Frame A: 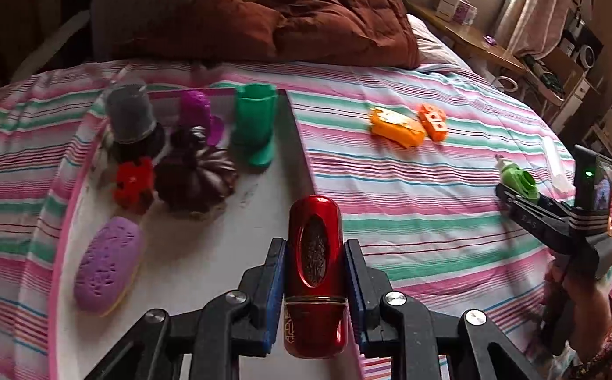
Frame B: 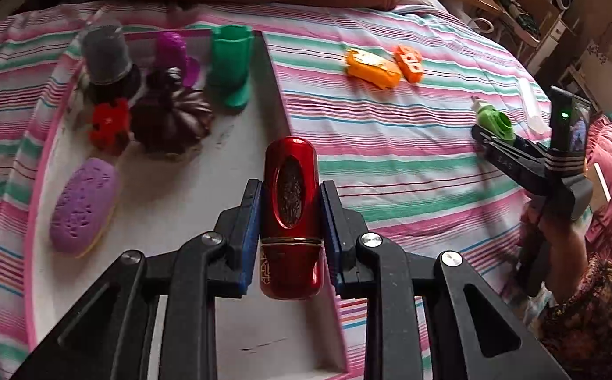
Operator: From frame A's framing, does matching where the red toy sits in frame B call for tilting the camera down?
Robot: yes
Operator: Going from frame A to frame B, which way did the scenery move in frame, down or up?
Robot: up
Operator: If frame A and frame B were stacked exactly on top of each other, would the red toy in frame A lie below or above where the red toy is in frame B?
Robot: below
